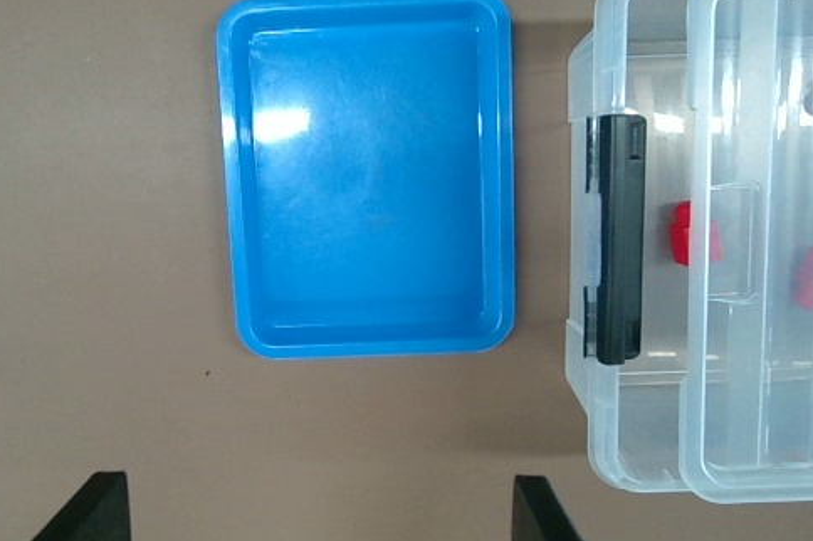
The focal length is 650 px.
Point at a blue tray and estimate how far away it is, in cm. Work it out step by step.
Position in the image: (368, 99)
Opposite edges: (227, 180), (510, 166)
Size in pixels = √((510 - 227)² + (180 - 166)²) = 283 px
Real size ≈ 26.4 cm
Distance = focal length × real size / size in pixels = 650 × 26.4 / 283 = 60.6 cm
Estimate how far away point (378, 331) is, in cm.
64.2
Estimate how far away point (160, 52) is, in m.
0.614
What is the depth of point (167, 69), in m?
0.617
